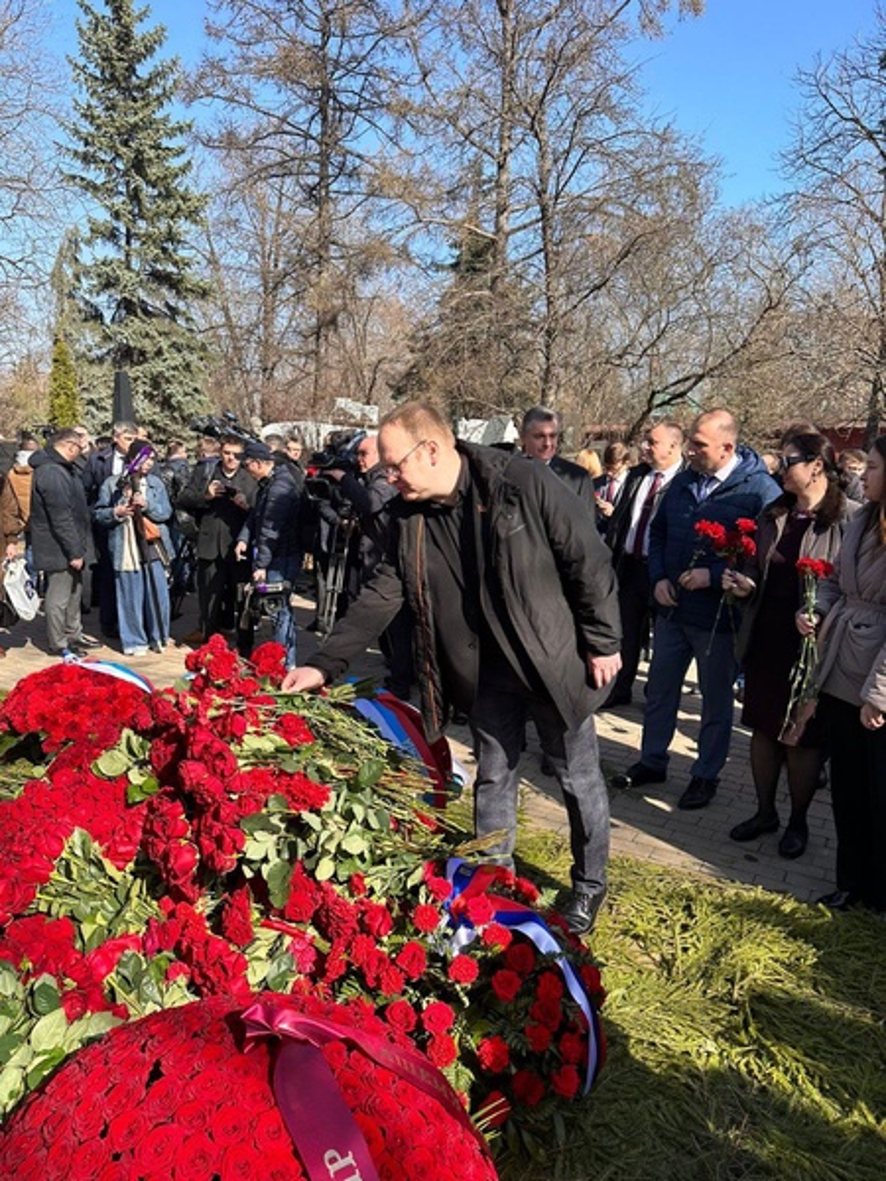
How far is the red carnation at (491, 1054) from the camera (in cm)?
238.3
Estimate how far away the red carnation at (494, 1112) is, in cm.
237.5
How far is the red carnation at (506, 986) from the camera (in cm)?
241.2
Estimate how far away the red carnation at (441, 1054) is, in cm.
227.1
